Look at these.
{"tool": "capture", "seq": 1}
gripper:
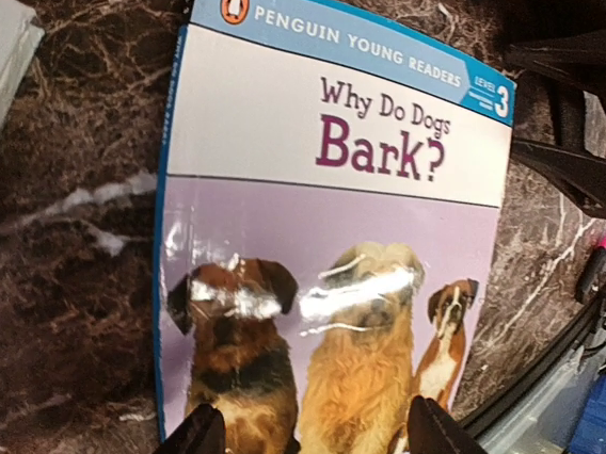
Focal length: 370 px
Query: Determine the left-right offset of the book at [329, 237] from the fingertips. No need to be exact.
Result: Right: 4 millimetres
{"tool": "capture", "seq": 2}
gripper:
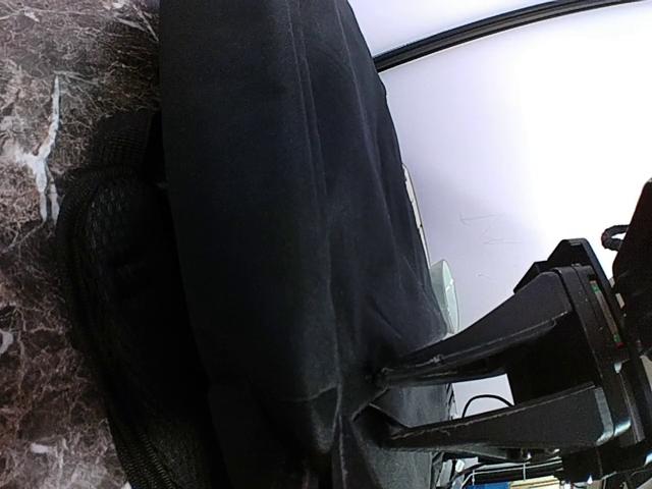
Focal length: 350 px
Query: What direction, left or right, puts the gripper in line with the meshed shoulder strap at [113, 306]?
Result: Left
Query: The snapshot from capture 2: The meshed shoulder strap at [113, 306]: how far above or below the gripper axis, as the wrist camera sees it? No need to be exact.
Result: Up: 19 millimetres
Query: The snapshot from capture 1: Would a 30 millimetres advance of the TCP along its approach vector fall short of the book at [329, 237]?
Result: Yes
